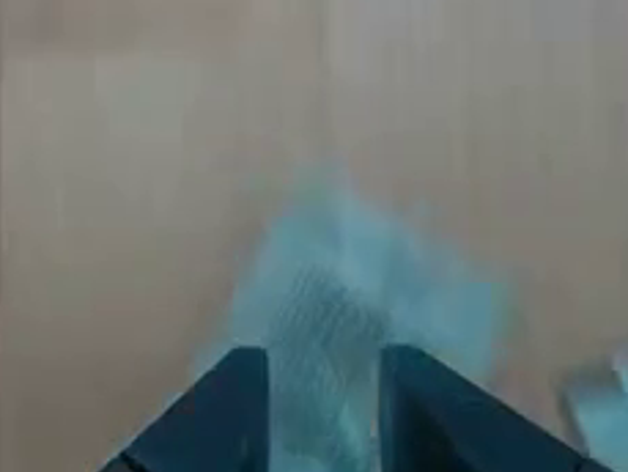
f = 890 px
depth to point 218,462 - 74 mm
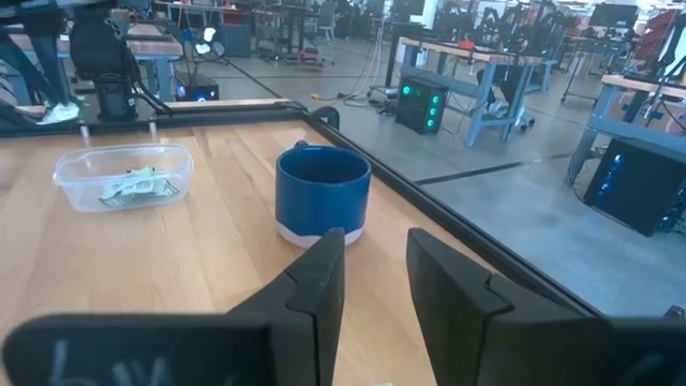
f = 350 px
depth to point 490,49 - 2949 mm
